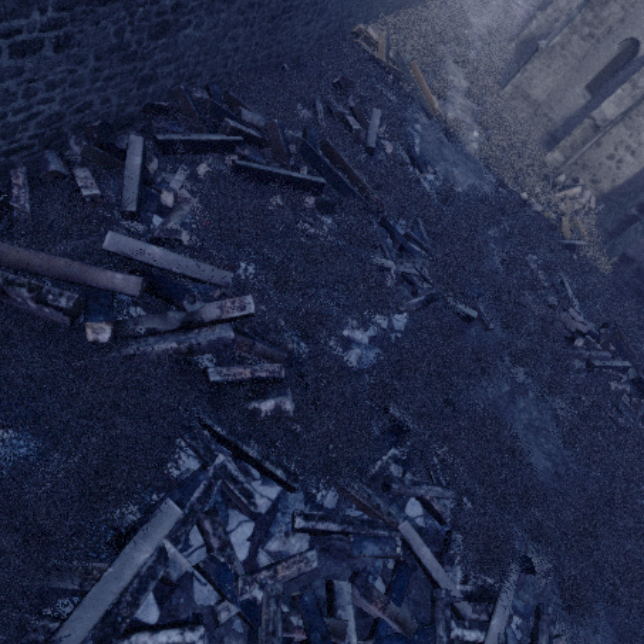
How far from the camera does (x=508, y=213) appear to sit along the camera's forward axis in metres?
12.3

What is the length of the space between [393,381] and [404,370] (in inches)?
9.2

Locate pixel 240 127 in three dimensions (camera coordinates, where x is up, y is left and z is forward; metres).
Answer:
(3.00, 1.25, 7.42)

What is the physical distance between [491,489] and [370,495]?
6.57 feet

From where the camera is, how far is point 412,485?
568cm

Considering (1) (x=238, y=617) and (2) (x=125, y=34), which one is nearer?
(1) (x=238, y=617)

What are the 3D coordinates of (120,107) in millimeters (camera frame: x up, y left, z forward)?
(2723, 2586, 6172)

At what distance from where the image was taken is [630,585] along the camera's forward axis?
258 inches

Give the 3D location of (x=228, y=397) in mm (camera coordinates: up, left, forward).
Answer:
(-881, 1070, 5177)

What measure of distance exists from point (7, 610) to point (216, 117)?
677cm

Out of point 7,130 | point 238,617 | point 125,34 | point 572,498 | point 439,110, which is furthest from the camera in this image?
point 439,110

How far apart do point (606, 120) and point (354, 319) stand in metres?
13.0

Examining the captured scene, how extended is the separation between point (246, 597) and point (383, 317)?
4.65 m

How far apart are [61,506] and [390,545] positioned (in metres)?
3.46

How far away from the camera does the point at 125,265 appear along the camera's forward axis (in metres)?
5.44

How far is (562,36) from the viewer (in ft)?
53.6

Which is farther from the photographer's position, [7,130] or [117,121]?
[117,121]

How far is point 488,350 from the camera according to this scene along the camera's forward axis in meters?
8.59

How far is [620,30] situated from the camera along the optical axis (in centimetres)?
1568

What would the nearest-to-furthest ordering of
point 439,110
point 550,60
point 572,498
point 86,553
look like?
point 86,553, point 572,498, point 439,110, point 550,60

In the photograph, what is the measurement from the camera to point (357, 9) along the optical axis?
12349 mm

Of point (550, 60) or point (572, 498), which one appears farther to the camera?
point (550, 60)

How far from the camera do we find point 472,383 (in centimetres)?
754
